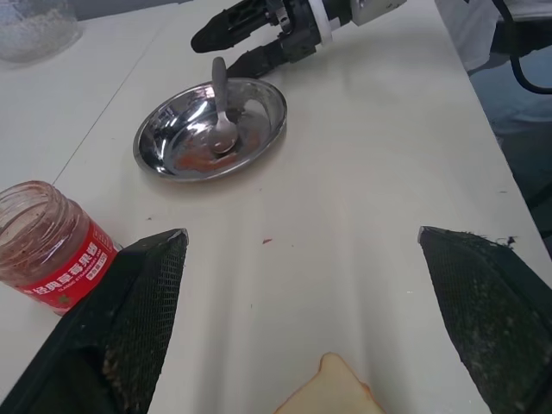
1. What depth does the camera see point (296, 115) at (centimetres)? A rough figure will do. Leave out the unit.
32
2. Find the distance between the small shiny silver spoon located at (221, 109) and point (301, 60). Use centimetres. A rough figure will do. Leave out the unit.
12
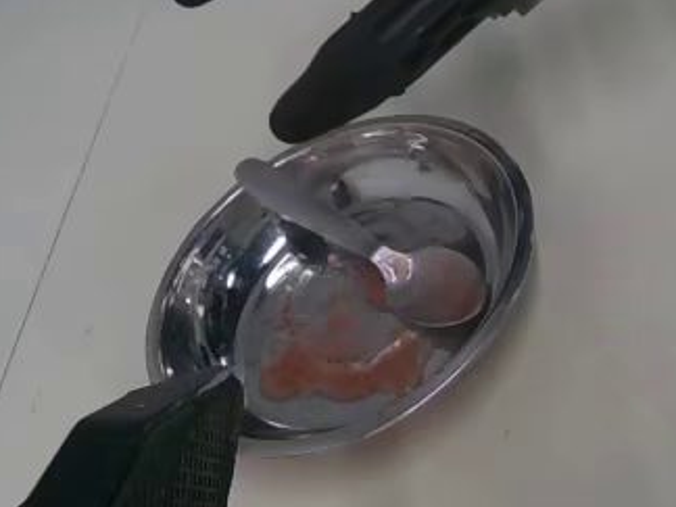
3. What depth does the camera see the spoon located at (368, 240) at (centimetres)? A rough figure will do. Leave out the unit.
29
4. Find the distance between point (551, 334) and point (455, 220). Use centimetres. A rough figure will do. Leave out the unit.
6
